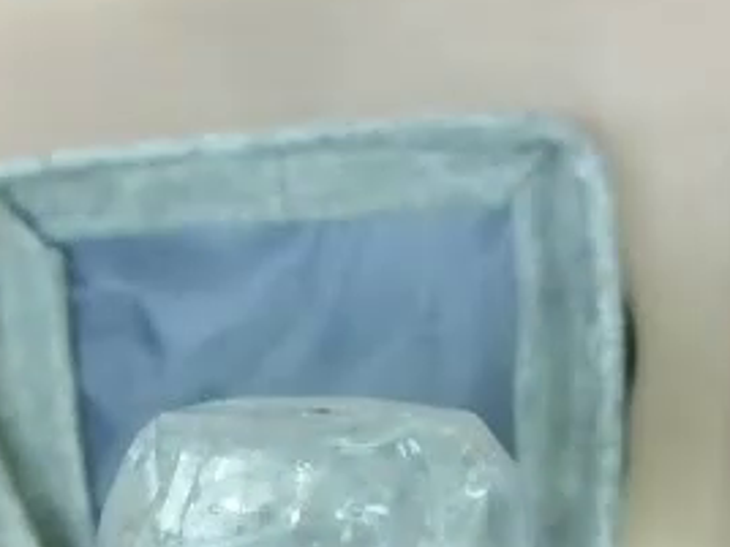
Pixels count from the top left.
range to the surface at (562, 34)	41.8 cm.
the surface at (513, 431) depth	43.1 cm.
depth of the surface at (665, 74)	41.0 cm.
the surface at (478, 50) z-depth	42.6 cm.
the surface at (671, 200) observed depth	41.4 cm.
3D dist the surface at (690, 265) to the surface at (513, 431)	10.6 cm.
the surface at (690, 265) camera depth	41.5 cm.
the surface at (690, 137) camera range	41.1 cm.
